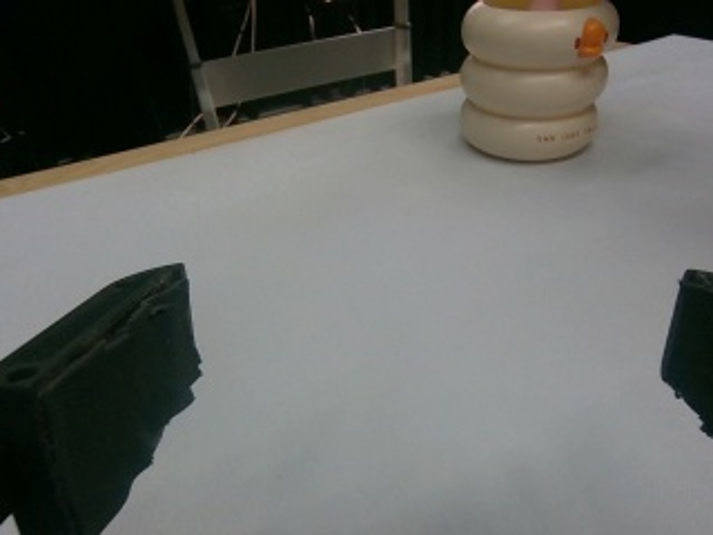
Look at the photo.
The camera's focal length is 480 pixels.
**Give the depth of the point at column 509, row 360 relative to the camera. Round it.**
8 in from the camera.

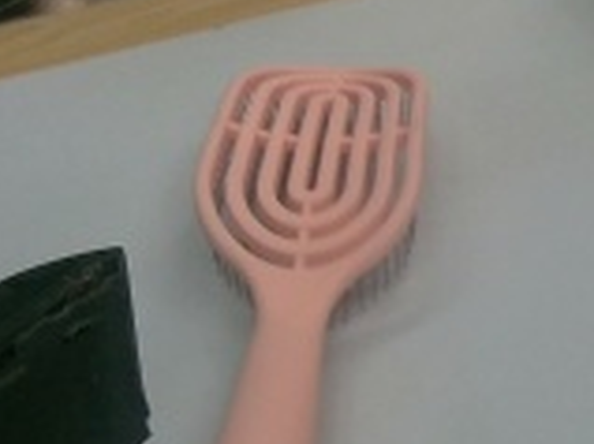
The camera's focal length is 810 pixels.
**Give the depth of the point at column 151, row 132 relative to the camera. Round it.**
14 in from the camera.

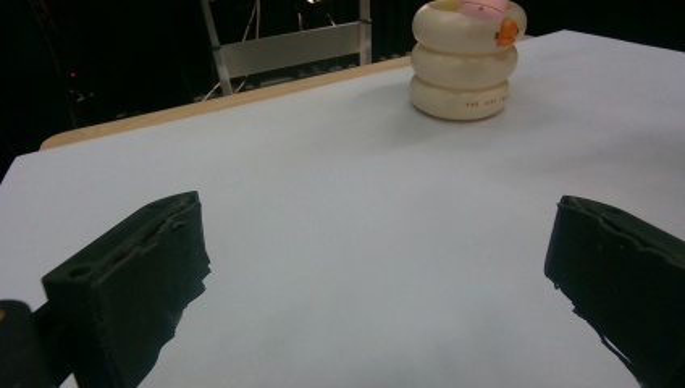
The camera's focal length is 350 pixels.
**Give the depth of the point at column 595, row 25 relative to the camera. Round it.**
33 in from the camera.

